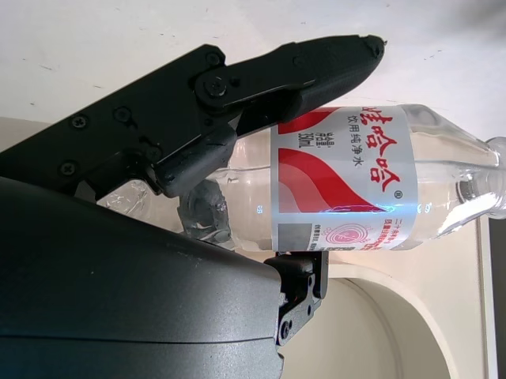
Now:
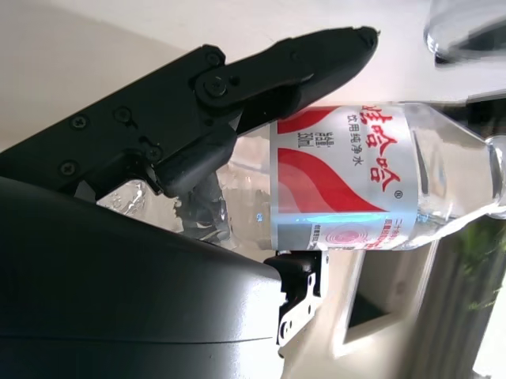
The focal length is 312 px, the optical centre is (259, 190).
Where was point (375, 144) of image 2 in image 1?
moved
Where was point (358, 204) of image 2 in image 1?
moved
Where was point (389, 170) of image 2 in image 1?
moved
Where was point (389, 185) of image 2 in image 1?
moved
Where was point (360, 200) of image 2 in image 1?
moved
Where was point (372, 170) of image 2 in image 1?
moved
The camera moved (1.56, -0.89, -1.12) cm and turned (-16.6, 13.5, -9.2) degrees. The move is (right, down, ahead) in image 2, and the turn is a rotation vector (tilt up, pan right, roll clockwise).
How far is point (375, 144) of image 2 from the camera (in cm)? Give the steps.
Same point in image 1: it moved, so can't triangulate
Depth ≈ 10.3 cm
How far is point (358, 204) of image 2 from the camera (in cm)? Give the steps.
Same point in image 1: it moved, so can't triangulate
Depth ≈ 10.0 cm
